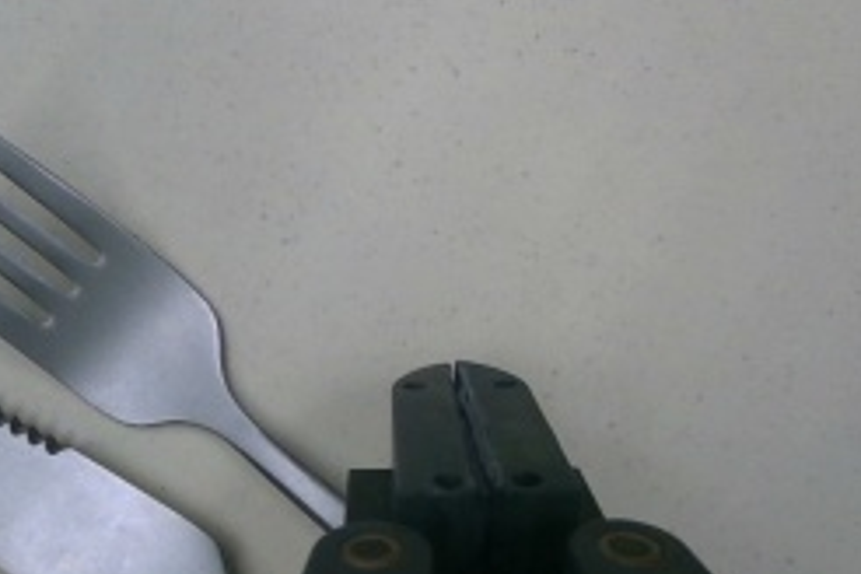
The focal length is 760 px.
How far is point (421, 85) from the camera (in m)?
0.121
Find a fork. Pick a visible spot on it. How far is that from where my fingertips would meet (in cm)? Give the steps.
Where the fingertips would meet: pixel (456, 425), depth ~ 11.4 cm
Fork: pixel (110, 320), depth ~ 11.8 cm
Ahead = object depth - fingertip depth = 11.8 - 11.4 = 0.4 cm
Right of the fingertips ~ -5.4 cm
Down from the fingertips ~ -1.6 cm
Straight-line distance = sqrt(ahead**2 + right**2 + down**2) = sqrt(0.4**2 + (-5.4)**2 + (-1.6)**2) = 5.6 cm
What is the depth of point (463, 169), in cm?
12.0
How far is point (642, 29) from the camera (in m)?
0.120
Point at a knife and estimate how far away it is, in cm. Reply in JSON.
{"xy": [78, 537], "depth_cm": 11.6}
